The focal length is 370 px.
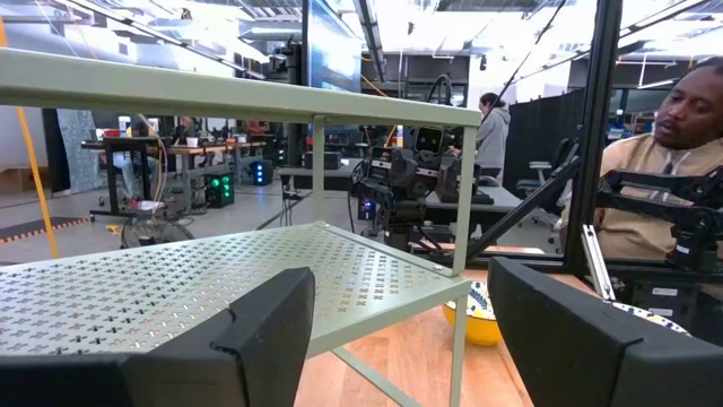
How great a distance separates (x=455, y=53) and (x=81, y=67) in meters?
4.27

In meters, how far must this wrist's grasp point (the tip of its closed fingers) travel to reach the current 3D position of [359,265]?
0.22

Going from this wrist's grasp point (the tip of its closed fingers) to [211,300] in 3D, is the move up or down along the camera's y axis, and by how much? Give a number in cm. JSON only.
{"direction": "down", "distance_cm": 4.4}

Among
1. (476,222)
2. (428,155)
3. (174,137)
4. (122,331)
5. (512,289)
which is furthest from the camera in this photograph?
(174,137)

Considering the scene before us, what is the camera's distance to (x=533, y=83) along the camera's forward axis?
391.4 centimetres

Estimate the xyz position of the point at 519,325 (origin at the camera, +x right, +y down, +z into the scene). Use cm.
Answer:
(3.7, 2.8, 8.7)

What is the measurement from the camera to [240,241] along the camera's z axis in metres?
0.37

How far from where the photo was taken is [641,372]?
0.05 meters

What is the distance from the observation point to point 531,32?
3.89 meters

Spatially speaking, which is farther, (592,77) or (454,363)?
(592,77)

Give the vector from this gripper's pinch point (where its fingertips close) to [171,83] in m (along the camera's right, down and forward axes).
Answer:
(-0.099, -0.076, 0.058)

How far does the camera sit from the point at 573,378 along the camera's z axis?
6.8cm

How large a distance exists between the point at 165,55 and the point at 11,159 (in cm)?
202.9

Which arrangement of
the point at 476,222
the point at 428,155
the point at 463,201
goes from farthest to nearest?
the point at 476,222, the point at 428,155, the point at 463,201

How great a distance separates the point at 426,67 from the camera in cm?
402.9

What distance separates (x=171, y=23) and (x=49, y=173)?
6.749 feet

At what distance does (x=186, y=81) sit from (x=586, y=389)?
18.6 cm

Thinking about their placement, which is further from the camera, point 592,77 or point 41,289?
point 592,77

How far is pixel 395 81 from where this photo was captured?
4.03 metres

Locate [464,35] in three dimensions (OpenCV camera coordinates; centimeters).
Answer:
(107.4, -183.9, 389.8)

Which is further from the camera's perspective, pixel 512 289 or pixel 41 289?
pixel 41 289

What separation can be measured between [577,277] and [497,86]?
378.7cm

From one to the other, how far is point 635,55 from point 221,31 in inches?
184.14

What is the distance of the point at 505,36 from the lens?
12.863 feet

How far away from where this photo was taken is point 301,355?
0.298ft

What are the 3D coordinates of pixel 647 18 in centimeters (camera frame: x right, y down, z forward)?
(286.2, -190.6, 365.6)

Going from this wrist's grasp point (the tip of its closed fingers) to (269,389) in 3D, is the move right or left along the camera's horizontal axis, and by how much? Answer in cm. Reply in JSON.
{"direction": "left", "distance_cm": 2.9}
